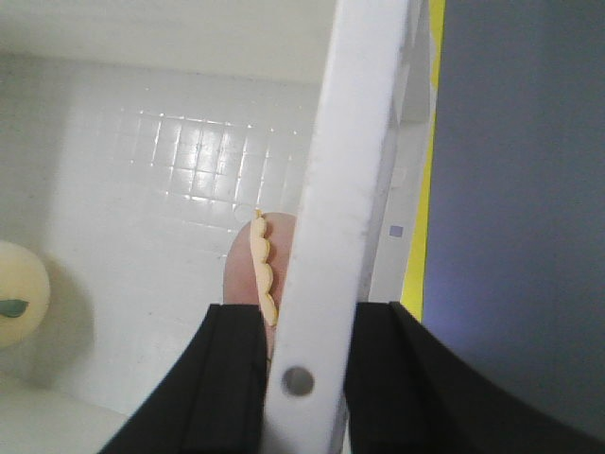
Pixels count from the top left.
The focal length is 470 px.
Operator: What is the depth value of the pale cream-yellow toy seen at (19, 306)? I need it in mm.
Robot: 370 mm.
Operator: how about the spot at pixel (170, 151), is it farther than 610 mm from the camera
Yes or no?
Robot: No.
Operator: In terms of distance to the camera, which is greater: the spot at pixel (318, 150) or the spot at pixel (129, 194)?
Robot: The spot at pixel (129, 194).
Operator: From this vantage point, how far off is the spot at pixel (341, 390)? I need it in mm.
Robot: 79 mm.
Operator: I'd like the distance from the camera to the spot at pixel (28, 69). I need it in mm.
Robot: 549 mm.
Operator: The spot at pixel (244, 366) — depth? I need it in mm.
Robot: 88 mm.
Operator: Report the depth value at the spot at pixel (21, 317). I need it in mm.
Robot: 376 mm.
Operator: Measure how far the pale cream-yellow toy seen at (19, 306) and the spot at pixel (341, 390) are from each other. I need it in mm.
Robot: 373 mm.
